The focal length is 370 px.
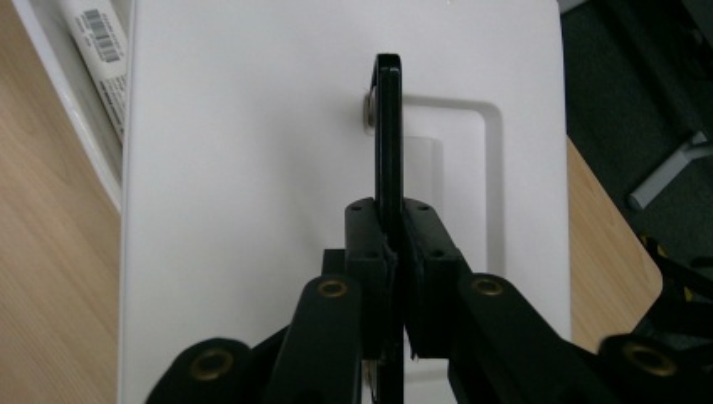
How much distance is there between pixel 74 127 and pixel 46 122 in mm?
46

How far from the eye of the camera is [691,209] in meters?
1.412

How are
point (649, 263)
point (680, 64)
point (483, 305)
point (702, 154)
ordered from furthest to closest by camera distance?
point (680, 64), point (702, 154), point (649, 263), point (483, 305)

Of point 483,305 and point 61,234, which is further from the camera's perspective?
point 61,234

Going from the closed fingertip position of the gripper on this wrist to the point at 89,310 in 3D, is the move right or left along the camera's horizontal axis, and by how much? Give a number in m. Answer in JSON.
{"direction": "left", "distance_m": 0.221}

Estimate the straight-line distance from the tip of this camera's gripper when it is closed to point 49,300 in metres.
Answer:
0.309

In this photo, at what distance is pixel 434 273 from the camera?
0.241 ft

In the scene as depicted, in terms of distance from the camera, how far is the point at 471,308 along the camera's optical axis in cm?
6.4

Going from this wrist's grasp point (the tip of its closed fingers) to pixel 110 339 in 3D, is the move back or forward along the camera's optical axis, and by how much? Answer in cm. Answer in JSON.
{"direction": "forward", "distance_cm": 17.9}

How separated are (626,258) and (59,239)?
61.1cm

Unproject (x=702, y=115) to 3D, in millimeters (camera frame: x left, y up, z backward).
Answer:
(-1429, 356, -1501)

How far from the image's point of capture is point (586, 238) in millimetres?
449

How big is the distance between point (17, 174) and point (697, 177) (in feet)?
6.524

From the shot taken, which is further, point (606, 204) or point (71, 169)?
point (606, 204)

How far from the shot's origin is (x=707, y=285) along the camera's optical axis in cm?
122.4

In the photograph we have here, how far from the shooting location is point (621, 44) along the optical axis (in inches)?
56.63

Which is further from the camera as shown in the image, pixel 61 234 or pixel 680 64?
pixel 680 64

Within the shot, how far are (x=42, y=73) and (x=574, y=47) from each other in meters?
1.591

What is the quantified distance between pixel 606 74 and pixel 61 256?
171.0 cm

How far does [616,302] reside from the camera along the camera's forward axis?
44.8 centimetres

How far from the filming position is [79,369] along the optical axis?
28.2cm

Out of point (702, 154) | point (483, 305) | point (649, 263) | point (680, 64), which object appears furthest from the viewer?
point (680, 64)

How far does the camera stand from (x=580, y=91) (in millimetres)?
1344

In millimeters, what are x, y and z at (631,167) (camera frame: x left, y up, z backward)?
(-1029, 127, -1354)

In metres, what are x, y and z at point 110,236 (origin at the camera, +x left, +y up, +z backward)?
(0.204, -0.029, -0.302)

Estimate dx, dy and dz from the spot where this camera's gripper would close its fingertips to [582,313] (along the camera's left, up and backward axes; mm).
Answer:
(-259, -126, -316)

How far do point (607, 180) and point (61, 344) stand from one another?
1.549 meters
